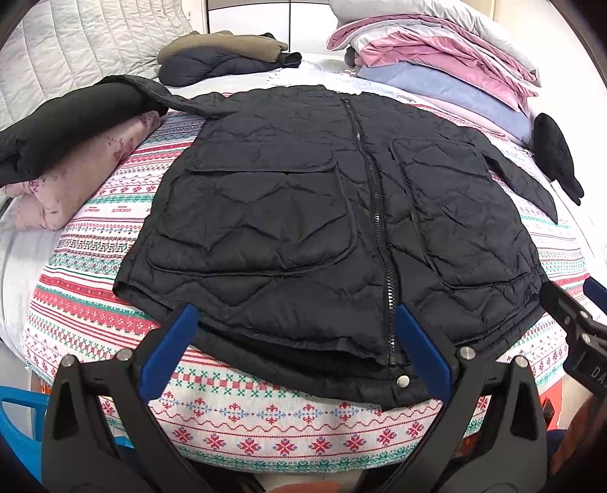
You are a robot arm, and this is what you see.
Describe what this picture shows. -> A black quilted jacket is spread out on a patterned bed cover, with folded bedding and clothes around it and dark gripper arms with blue pads in the foreground.
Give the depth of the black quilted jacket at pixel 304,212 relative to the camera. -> About 0.24 m.
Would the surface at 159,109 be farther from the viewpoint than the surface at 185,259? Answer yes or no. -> Yes.
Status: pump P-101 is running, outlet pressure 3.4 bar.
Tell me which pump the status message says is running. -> The status message says pump P-101 is running.
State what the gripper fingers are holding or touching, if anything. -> Nothing clearly held; possibly touching the jacket
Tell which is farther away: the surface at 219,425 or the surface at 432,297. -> The surface at 432,297.
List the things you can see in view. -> I can see a black quilted jacket, a patterned cover, folded fabrics, a floral pink pillow or cloth, a blue plastic item and gripper arms with blue pads.
